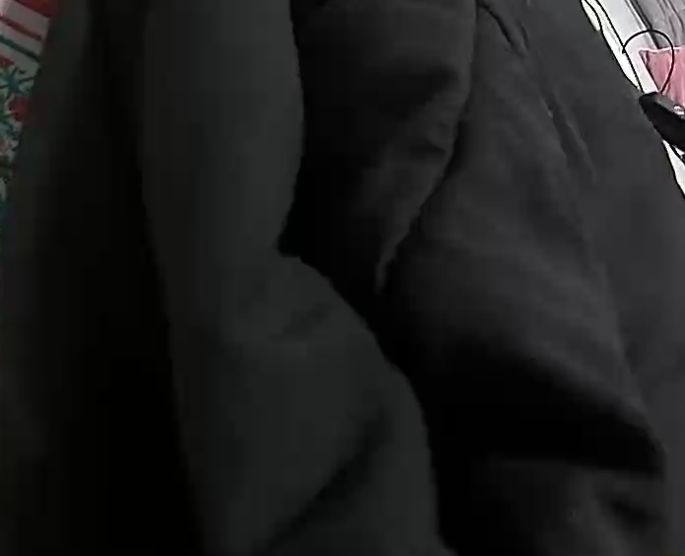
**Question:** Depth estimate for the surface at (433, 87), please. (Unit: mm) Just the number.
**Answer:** 79

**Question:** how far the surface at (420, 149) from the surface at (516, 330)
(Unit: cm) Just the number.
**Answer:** 2.6

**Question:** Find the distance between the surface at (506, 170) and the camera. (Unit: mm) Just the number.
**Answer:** 79

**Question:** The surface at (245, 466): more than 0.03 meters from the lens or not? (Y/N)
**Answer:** Y

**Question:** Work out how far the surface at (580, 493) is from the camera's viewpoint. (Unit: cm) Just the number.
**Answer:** 6.5

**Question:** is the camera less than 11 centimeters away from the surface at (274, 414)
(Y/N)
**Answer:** Y

